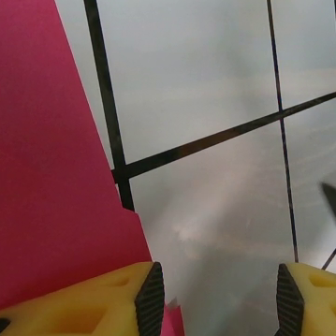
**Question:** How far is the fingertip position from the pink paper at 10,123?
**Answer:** 6.0 centimetres

